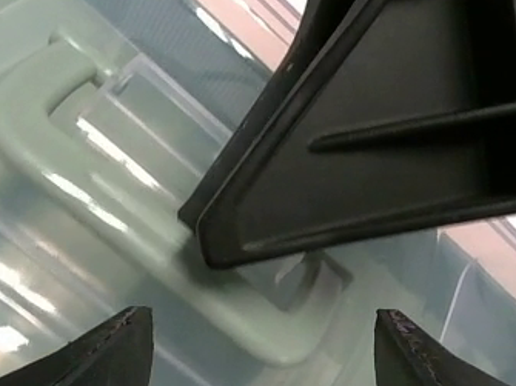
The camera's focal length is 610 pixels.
- forward gap from the gripper tips along the gripper's axis to the handle at <117, 205>: 1.3 inches
- the handle at <117, 205> left or right of hand: Left
